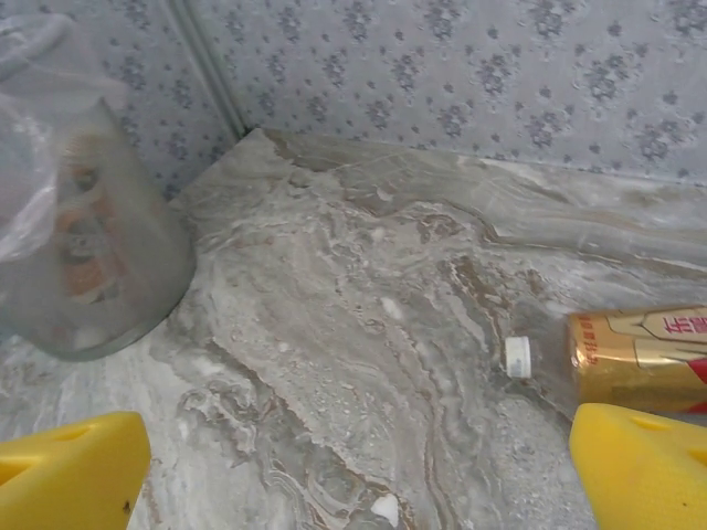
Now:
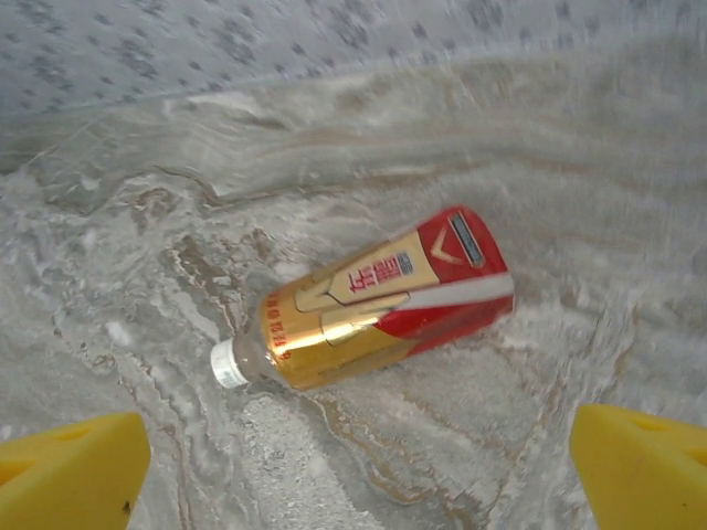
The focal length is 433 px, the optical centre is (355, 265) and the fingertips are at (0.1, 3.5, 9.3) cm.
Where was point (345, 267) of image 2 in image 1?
[658, 312]
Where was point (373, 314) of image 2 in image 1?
[688, 353]
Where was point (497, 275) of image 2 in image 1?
out of view
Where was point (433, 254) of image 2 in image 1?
out of view
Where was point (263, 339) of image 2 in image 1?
[568, 343]
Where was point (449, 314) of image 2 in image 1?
out of view
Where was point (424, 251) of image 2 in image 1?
out of view
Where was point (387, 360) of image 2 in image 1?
[669, 405]
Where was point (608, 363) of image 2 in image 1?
out of view
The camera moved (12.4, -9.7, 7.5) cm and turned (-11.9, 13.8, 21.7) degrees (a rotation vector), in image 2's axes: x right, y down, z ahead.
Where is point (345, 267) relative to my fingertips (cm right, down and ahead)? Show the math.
Match in image 1: (658, 312)
Lens distortion: small
Corrected for the turn = (658, 312) rotated by (11.9, -13.8, -21.7) degrees = (510, 137)
Shift in x = 510 - 345 = 165 px
Pixels from centre = 510 - 355 = 155 px
Depth = (focal length × move right - pixels from centre × move ahead) / shift = (433 × 12.4 - 155 × 7.5) / 165 = (5369.2 - 1162.5) / 165 = 4206.7 / 165 = 25.5 cm
Right of the camera = (x - centre x) × depth / focal length = (345 - 355) × 25.5 / 433 = -0.6 cm
Down from the camera = (y - centre y) × depth / focal length = (267 - 265) × 25.5 / 433 = 0.1 cm
Offset = (right, down, depth) - fingertips = (-0.6, 0.1, 25.5) - (0.1, 3.5, 9.3) = (-0.7, -3.4, 16.2) cm
Between the fingers? no
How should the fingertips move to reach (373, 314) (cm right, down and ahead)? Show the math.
Match in image 1: (688, 353)
Lens distortion: small
Corrected for the turn = (688, 353) rotated by (11.9, -13.8, -21.7) degrees = (541, 164)
Shift in x = 541 - 373 = 168 px
Pixels from centre = 541 - 355 = 186 px
Depth = (focal length × move right - pixels from centre × move ahead) / shift = (433 × 12.4 - 186 × 7.5) / 168 = (5369.2 - 1395) / 168 = 3974.2 / 168 = 23.7 cm
Right of the camera = (x - centre x) × depth / focal length = (373 - 355) × 23.7 / 433 = 1.0 cm
Down from the camera = (y - centre y) × depth / focal length = (314 - 265) × 23.7 / 433 = 2.7 cm
Offset = (right, down, depth) - fingertips = (1.0, 2.7, 23.7) - (0.1, 3.5, 9.3) = (0.9, -0.8, 14.4) cm
Between the fingers? no
